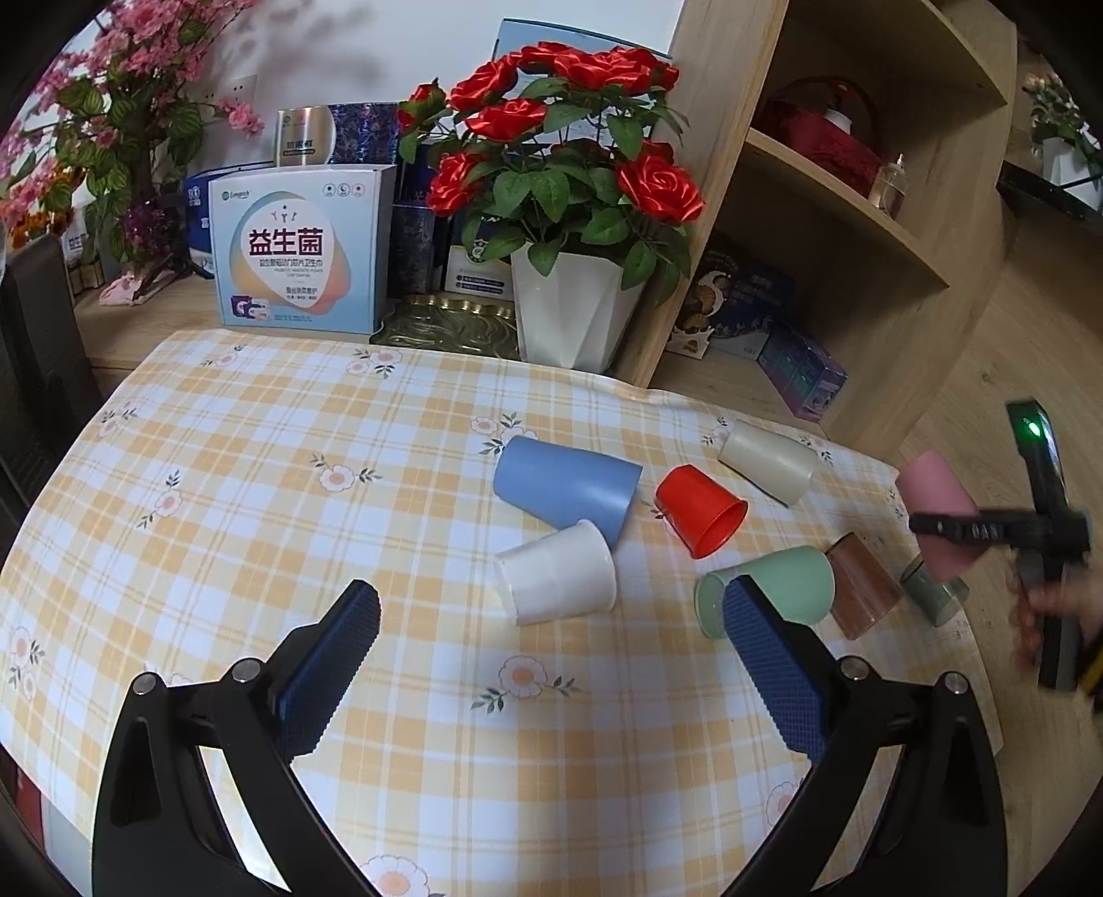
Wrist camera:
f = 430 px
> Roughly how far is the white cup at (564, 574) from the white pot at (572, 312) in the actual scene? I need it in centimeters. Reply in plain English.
A string stretched from the white cup at (564, 574) to the white pot at (572, 312) would measure 29.9 cm.
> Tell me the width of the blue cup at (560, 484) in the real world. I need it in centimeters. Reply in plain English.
The real width of the blue cup at (560, 484) is roughly 6.0 cm.
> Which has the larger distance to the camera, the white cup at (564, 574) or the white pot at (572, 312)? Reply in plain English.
Given the white cup at (564, 574) and the white pot at (572, 312), the farther one from the lens is the white pot.
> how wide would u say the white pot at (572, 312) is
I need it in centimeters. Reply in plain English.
In reality, the white pot at (572, 312) is 13.4 cm wide.
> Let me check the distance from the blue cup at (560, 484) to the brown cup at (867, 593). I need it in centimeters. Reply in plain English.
As the crow flies, the blue cup at (560, 484) to the brown cup at (867, 593) is 30.2 cm.
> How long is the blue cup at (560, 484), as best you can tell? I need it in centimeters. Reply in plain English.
The overall length of the blue cup at (560, 484) works out to 10.2 cm.
